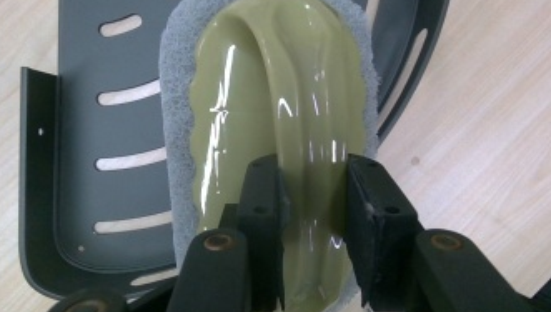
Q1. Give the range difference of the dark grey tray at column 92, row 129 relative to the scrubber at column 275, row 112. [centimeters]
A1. In this image, the dark grey tray at column 92, row 129 is behind the scrubber at column 275, row 112 by roughly 12.5 cm.

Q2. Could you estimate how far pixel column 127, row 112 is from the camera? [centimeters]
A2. The z-distance from the camera to pixel column 127, row 112 is 22.2 cm.

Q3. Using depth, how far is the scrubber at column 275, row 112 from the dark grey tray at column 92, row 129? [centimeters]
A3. Measured in 3D, the distance from the scrubber at column 275, row 112 to the dark grey tray at column 92, row 129 is 16.8 cm.

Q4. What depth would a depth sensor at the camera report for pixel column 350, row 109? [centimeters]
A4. The camera sees pixel column 350, row 109 at a depth of 11.1 cm.

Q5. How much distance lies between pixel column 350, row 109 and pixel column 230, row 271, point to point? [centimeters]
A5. As the crow flies, pixel column 350, row 109 to pixel column 230, row 271 is 6.7 cm.

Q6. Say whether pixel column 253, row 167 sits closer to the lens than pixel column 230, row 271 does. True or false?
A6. False

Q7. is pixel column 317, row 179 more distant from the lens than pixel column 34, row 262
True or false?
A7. False

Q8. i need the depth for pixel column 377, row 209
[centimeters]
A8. As far as I can tell, pixel column 377, row 209 is 7.7 cm from the camera.

